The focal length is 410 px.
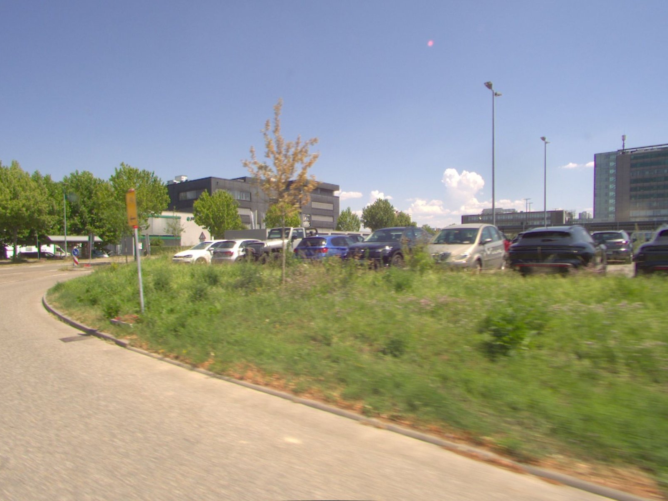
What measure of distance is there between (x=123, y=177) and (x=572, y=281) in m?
39.7

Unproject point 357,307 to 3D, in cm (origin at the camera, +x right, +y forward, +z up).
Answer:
(42, 743, -100)

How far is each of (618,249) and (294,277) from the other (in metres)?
15.1

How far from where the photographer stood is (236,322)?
23.5 feet

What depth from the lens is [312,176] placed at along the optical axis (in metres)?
10.6

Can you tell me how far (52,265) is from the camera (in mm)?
36110

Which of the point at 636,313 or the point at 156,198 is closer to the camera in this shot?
the point at 636,313

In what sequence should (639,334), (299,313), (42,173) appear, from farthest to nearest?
(42,173)
(299,313)
(639,334)

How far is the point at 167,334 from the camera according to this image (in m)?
6.67

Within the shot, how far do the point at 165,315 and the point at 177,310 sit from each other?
608 mm

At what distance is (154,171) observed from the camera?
40.9m

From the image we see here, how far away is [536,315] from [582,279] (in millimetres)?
3355

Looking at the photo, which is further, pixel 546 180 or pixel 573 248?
pixel 546 180

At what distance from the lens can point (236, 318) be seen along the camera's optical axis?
24.5 ft

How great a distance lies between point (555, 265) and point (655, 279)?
1.97m

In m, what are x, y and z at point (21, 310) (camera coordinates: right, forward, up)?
(-8.83, 11.41, -1.63)

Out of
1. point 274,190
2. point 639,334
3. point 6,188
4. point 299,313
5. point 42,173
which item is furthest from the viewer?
point 42,173

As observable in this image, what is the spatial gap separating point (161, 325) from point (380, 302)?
4.05 metres

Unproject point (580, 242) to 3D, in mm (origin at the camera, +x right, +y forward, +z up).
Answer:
(5775, 9744, 175)

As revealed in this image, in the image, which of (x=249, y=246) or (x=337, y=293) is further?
(x=249, y=246)

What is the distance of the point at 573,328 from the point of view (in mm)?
5676

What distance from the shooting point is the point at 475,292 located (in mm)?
8440

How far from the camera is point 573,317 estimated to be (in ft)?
19.4
